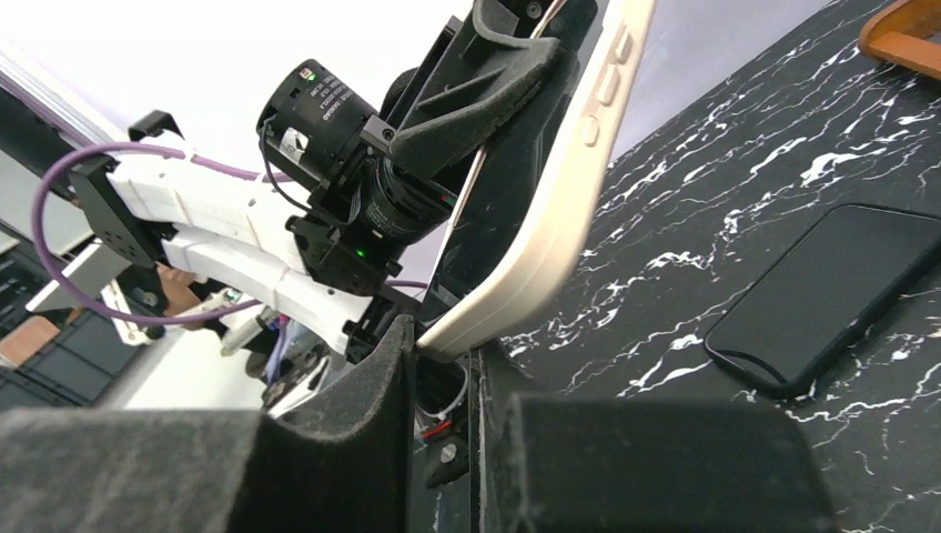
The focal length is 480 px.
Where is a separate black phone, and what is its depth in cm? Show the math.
Location: (867, 250)
Edge pixels: (739, 378), (906, 212)
Size in pixels = √((906 − 739)² + (378 − 212)²) = 235 px
Actual size ≈ 15.3 cm
Depth = focal length × actual size / size in pixels = 480 × 15.3 / 235 = 31.3 cm
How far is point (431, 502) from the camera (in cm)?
44.5
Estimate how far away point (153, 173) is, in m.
0.373
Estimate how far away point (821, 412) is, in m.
0.274
